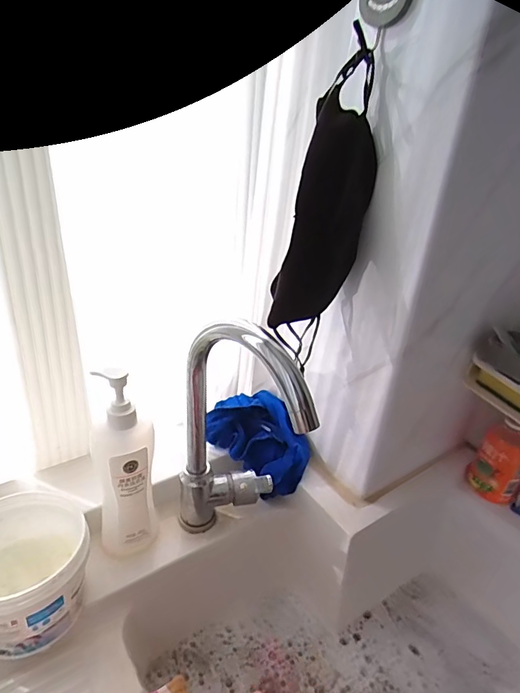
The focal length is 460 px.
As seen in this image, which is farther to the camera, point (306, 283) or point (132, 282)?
point (132, 282)

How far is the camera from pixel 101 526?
0.540 meters

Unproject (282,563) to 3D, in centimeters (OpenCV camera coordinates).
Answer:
(3.1, 29.9, 62.9)

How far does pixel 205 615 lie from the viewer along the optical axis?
601 mm

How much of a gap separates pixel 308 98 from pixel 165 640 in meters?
0.688

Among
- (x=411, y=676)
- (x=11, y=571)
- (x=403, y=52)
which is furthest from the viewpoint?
(x=411, y=676)

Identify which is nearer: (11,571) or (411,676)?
(11,571)

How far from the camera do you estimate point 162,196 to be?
1.969 ft

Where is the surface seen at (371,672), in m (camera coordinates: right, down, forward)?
(0.139, 0.405, 0.569)

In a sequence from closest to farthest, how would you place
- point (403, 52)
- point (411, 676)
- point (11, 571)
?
point (403, 52) → point (11, 571) → point (411, 676)

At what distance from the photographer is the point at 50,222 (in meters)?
0.458

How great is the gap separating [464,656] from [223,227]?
640 millimetres

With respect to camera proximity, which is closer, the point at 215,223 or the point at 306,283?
the point at 306,283

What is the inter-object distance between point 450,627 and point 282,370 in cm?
48.9

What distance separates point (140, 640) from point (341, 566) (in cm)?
26.5

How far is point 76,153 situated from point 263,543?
0.561 m

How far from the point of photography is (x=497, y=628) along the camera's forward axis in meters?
0.639

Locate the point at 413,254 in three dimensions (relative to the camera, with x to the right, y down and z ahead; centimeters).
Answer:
(15.4, -9.3, 46.1)

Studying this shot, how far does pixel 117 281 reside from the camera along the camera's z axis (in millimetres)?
628

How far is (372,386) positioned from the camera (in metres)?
0.542

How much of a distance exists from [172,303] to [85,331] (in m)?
0.126

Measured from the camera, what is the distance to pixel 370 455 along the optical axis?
57.6cm

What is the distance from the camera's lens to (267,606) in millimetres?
633
